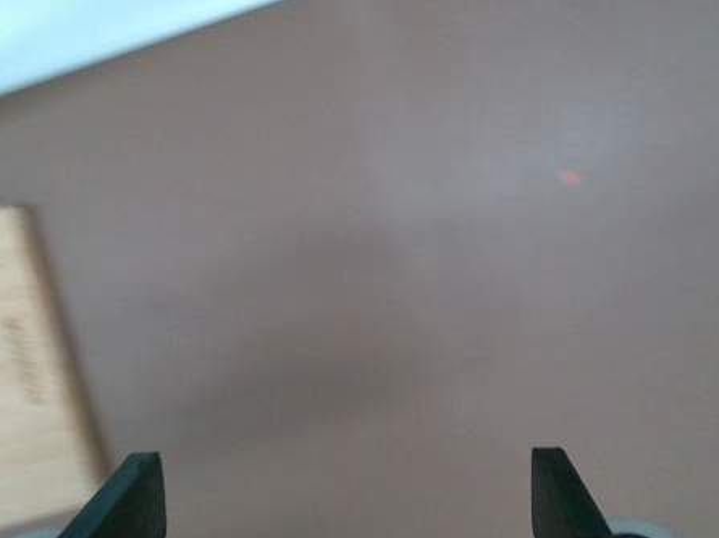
Q1. How distant is point 281,13 from point 196,464? Answer in inches. Round it. Answer in a sentence.
A1. The distance is about 14 inches.

Q2. How much distance separates the camera from point 642,131? Answer in inches. Round it. Tell me briefly.
A2. 18 inches or so.

Q3. How far does point 613,432 lie from the point of view of this shot? Answer in inches. Round it. Tell me briefly.
A3. 18 inches from the camera.

